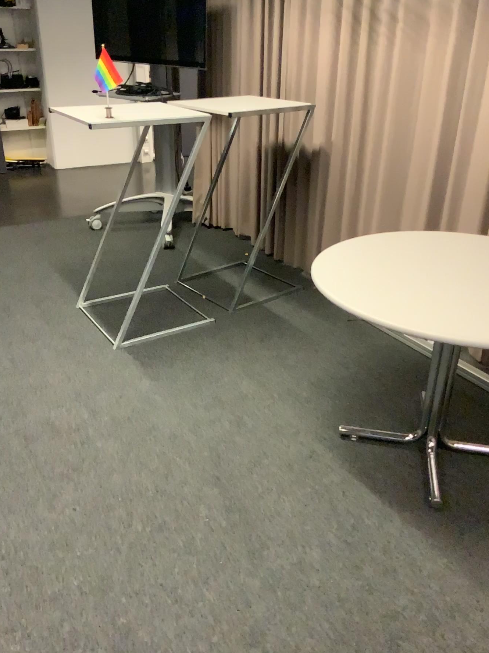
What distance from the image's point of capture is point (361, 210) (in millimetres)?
3335

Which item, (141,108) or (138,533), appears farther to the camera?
(141,108)

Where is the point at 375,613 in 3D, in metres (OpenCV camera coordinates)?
(0.36, 0.80, 1.64)

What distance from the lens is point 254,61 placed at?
3.90 m

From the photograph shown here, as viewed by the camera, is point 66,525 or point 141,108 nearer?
point 66,525

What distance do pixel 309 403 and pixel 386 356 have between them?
0.59m

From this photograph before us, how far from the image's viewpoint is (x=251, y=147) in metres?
4.16

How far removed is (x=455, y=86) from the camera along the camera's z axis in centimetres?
261

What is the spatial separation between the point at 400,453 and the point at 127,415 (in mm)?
1119

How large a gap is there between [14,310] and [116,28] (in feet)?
7.74

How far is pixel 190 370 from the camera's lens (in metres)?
2.80

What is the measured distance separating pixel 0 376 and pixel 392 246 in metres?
1.84

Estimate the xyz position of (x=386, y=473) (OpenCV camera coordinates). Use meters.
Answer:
(0.52, 0.54, 2.16)

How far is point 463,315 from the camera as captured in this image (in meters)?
1.67

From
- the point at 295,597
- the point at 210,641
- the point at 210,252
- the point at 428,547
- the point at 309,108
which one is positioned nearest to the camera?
the point at 210,641

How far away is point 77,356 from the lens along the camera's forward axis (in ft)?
9.47

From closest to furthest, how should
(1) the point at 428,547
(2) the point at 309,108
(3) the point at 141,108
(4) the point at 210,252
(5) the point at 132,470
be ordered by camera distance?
(1) the point at 428,547 < (5) the point at 132,470 < (3) the point at 141,108 < (2) the point at 309,108 < (4) the point at 210,252

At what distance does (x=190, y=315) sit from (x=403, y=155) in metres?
1.41

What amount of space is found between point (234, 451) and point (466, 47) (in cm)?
197

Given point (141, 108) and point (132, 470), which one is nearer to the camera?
point (132, 470)

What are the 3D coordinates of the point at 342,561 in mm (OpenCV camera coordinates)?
(298, 714, 1794)

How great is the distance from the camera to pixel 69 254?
4157mm

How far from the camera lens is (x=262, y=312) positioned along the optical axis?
11.1 feet
